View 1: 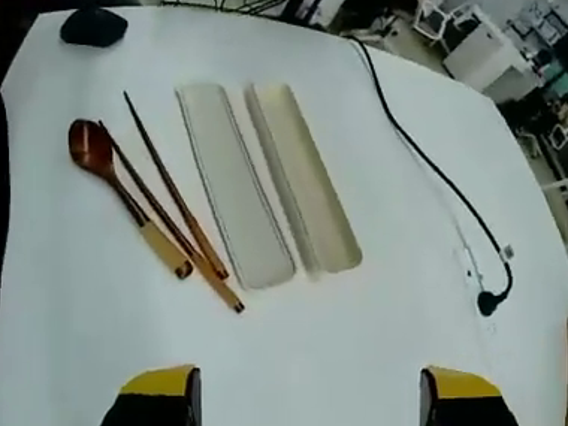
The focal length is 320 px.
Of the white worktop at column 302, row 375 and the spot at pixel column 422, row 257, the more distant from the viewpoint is the spot at pixel column 422, row 257.
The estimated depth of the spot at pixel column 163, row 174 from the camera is 27.9 centimetres.
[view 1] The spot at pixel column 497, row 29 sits 246.9 centimetres from the camera.
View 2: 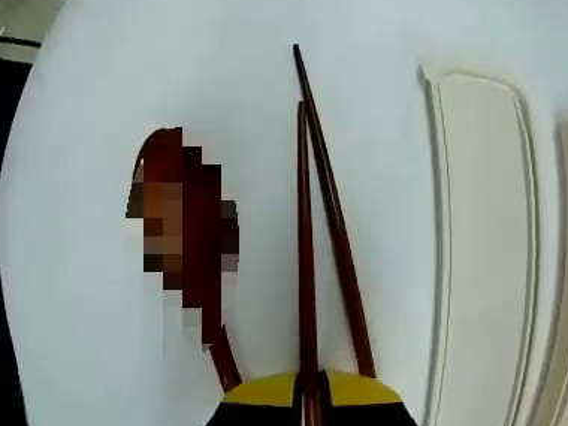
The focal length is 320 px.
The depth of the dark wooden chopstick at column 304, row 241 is 12.0 centimetres.
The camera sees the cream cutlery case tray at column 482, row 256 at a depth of 11.5 centimetres.
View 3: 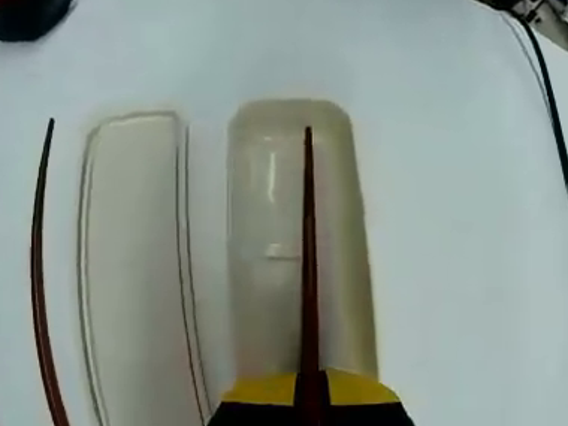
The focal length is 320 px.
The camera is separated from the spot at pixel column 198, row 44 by 16.7 centimetres.
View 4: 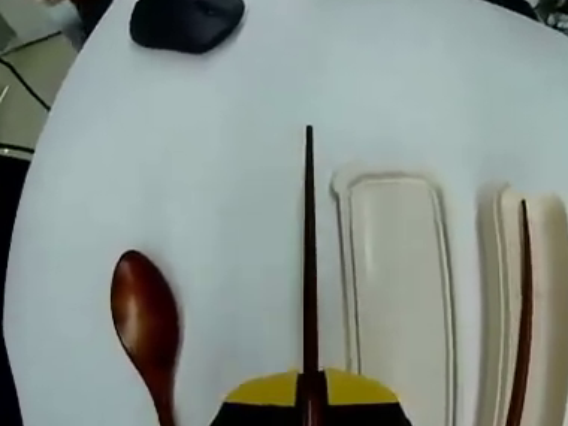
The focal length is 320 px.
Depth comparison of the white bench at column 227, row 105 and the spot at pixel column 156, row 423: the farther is the white bench at column 227, row 105.
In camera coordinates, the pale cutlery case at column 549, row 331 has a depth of 11.9 centimetres.
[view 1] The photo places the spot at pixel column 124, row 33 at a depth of 34.4 centimetres.
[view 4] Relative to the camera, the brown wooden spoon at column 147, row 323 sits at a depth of 13.5 centimetres.
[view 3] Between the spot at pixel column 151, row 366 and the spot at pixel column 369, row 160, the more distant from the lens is the spot at pixel column 369, row 160.
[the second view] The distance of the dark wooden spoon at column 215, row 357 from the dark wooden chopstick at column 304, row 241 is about 5.9 centimetres.
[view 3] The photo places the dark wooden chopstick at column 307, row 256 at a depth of 13.0 centimetres.
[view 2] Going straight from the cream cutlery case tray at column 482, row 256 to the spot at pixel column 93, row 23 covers 24.2 centimetres.
